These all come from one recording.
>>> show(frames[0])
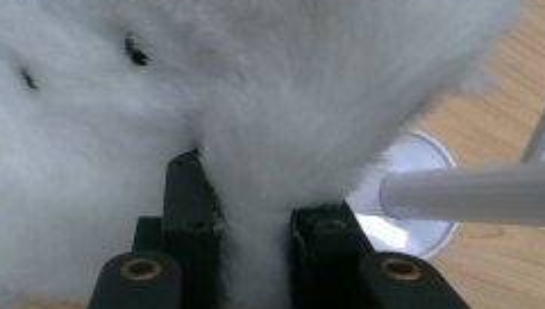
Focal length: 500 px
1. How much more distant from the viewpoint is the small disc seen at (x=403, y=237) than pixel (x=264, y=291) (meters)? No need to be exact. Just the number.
0.13
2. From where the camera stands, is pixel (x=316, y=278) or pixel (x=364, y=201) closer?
pixel (x=316, y=278)
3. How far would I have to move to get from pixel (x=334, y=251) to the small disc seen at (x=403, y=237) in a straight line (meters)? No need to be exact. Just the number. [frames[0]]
0.15
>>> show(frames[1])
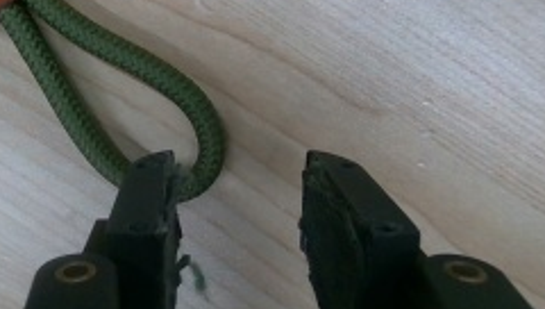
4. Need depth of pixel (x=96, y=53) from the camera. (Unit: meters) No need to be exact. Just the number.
0.12
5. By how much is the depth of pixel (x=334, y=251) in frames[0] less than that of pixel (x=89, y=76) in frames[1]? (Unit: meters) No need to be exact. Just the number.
0.04
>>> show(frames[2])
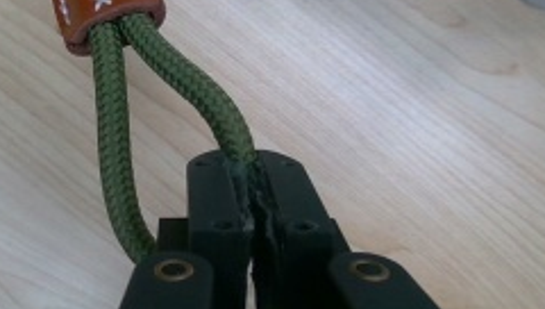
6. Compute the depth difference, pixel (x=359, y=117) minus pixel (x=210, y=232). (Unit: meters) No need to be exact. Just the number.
0.16
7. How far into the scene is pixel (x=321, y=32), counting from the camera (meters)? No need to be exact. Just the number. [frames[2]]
0.23
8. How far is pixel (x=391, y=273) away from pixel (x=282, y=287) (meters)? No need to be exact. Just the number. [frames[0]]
0.02
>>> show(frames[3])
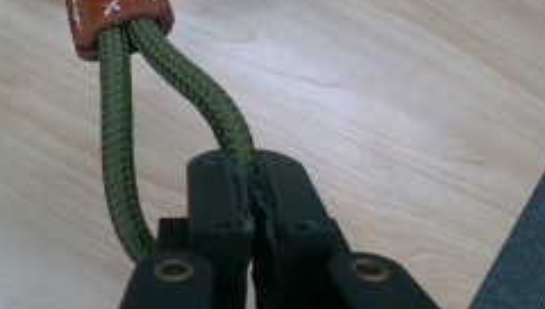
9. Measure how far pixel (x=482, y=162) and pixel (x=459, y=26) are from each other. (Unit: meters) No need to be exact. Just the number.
0.09
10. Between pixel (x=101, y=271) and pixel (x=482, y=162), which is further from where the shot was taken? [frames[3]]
pixel (x=482, y=162)
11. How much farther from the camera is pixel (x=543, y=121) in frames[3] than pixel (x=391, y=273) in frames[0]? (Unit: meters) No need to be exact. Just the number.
0.28
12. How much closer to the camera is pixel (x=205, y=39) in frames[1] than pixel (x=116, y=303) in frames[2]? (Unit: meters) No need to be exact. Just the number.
0.11
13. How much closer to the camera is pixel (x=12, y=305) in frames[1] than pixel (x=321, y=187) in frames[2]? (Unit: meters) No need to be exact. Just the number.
0.10
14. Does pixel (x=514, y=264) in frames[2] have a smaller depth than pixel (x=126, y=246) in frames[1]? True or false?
false
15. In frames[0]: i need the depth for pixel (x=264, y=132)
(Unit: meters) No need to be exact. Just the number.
0.08
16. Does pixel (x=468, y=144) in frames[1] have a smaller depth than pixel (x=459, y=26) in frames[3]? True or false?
true
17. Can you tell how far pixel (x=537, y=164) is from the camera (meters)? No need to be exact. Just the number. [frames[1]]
0.13
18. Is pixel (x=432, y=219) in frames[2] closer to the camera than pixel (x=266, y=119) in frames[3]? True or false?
true
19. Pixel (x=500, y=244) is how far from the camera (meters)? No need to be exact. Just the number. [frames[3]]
0.35
